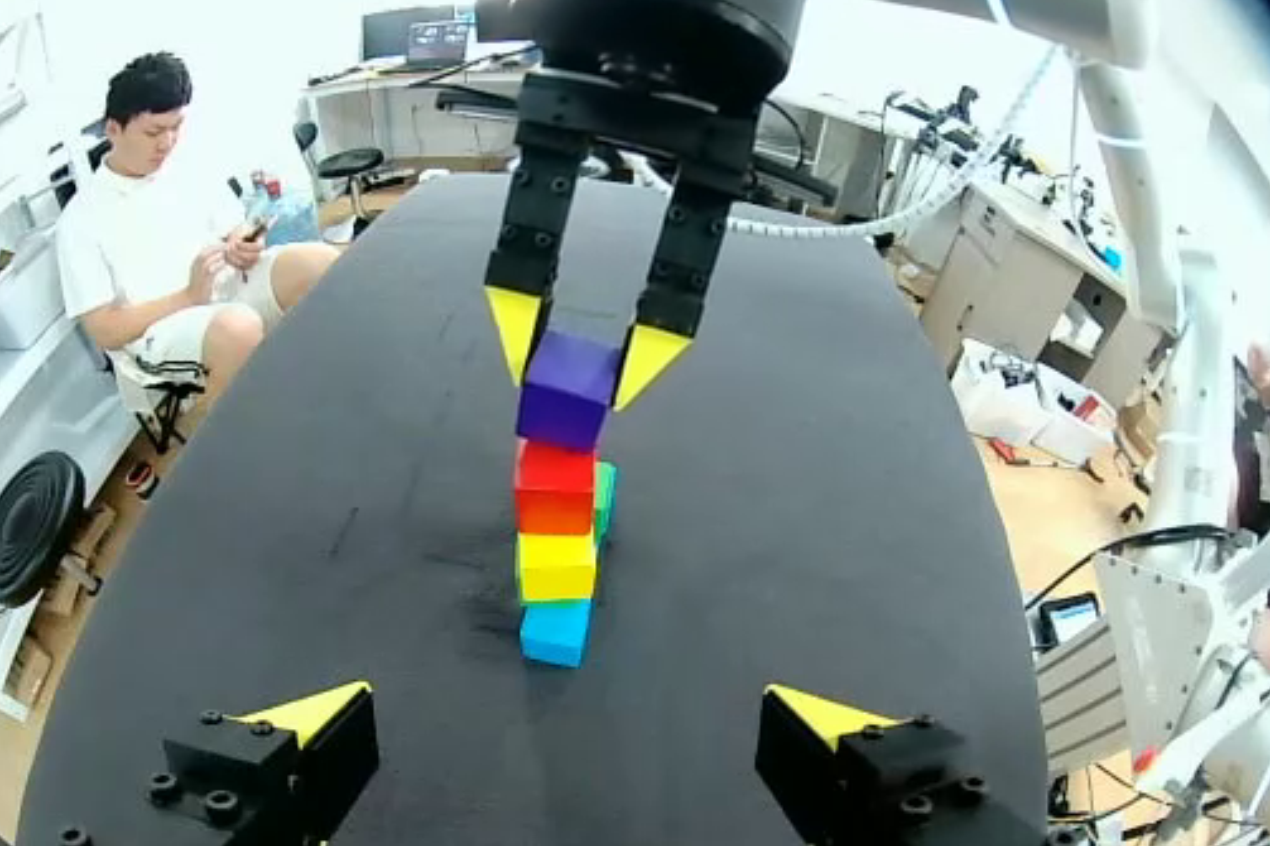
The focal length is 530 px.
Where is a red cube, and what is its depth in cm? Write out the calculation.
Pixel: (554, 481)
Opposite edges: (555, 448), (555, 534)
Size in pixels = 534 - 448 = 86 px
Physical size: about 3.4 cm
Distance = focal length * physical size / size in pixels = 530 * 3.4 / 86 = 21.0 cm
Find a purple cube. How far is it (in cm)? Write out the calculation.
Pixel: (566, 397)
Opposite edges: (552, 443), (582, 338)
Size in pixels = sqrt((582 - 552)^2 + (443 - 338)^2) = 109 px
Physical size: about 4.1 cm
Distance = focal length * physical size / size in pixels = 530 * 4.1 / 109 = 19.9 cm
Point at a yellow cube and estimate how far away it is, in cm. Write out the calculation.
Pixel: (554, 561)
Opposite edges: (518, 568), (594, 568)
Size in pixels = 594 - 518 = 76 px
Physical size: about 3.1 cm
Distance = focal length * physical size / size in pixels = 530 * 3.1 / 76 = 21.6 cm
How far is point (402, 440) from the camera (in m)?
0.367
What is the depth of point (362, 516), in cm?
32.8
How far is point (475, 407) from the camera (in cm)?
38.9
